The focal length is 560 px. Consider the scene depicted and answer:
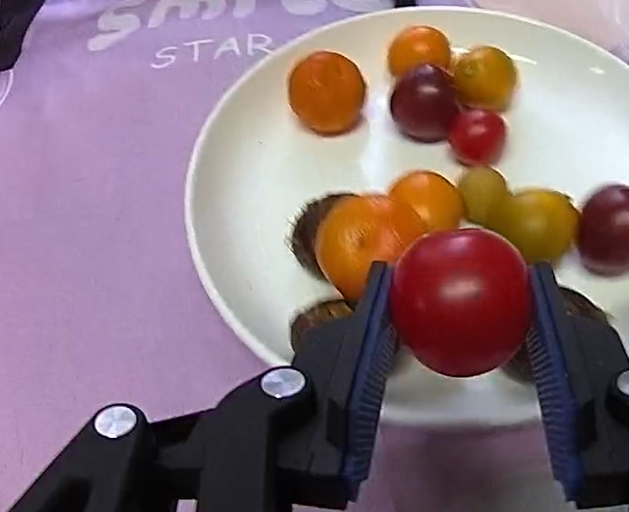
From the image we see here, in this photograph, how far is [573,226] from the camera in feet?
0.707

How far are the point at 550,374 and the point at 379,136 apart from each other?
0.229 meters

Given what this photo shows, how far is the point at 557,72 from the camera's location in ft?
0.963

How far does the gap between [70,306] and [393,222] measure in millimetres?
175

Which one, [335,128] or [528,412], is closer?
[528,412]

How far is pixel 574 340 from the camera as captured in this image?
0.088 metres

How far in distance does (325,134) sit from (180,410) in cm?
16.6

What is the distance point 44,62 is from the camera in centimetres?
38.7

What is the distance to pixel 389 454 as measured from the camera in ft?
0.707

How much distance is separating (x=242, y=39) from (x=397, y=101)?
0.461 feet

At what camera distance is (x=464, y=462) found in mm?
208

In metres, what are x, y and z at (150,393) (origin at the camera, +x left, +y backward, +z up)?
(0.077, -0.242, -0.064)

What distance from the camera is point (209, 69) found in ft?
1.136

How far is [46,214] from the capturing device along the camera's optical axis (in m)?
0.303

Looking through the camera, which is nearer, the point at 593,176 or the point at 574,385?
the point at 574,385

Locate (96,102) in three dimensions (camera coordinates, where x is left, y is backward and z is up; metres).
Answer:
(0.152, -0.347, 0.093)

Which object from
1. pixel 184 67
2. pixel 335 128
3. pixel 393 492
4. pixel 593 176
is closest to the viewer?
pixel 393 492

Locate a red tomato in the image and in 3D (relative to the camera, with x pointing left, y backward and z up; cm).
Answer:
[461, 302], at (-2.7, -10.3, -0.9)
